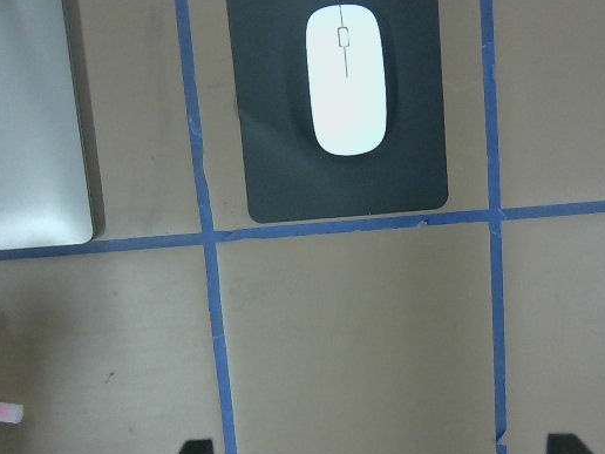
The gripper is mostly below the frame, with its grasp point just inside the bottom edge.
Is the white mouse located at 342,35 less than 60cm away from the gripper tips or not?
yes
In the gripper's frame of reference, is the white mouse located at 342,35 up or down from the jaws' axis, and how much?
19.3cm up
